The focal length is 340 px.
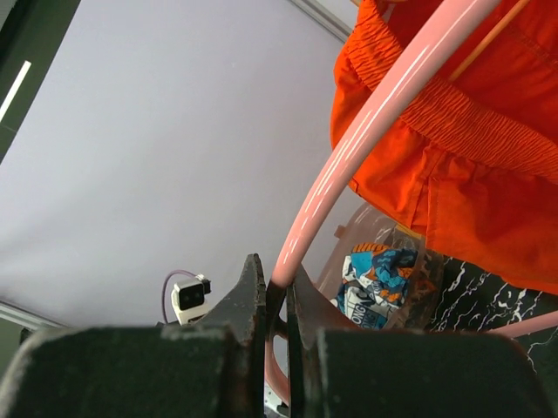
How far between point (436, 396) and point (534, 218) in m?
0.38

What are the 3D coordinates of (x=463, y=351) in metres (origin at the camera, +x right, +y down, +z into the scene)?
(0.017, 0.013, 0.032)

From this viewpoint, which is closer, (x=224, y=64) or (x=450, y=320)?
(x=450, y=320)

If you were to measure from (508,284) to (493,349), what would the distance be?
0.65m

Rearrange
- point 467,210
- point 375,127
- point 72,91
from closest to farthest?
point 375,127, point 467,210, point 72,91

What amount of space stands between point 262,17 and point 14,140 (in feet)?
2.11

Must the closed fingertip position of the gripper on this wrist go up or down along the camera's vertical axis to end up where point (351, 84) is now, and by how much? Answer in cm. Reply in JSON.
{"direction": "up", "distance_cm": 13.2}

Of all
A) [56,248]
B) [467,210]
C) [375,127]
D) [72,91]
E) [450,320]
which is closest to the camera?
[375,127]

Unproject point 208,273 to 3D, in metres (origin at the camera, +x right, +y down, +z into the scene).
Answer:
(-0.199, 0.163, 0.922)

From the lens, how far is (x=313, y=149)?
0.91m

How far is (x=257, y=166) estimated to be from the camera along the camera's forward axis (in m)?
0.89

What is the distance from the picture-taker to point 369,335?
3.5 centimetres

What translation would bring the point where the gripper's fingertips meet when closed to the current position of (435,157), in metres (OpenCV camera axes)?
(0.144, -0.071, 0.166)

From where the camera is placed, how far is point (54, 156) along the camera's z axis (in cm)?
79.1

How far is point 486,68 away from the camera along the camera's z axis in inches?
11.65

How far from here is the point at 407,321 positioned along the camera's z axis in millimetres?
616

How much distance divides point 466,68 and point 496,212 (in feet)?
0.44

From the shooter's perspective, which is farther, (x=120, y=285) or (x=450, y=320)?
(x=120, y=285)

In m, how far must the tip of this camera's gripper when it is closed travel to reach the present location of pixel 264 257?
0.81

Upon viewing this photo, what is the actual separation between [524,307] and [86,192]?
0.92 meters

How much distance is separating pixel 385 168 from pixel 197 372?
1.049 ft

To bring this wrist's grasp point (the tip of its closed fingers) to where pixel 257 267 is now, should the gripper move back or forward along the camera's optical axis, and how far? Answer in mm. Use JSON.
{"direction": "back", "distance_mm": 31}

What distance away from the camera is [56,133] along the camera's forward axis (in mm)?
782

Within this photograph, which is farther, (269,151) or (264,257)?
(264,257)

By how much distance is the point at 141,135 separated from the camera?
2.685ft

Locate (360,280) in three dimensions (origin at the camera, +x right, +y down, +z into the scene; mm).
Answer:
(152, 133, 666)

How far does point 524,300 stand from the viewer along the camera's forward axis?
0.53m
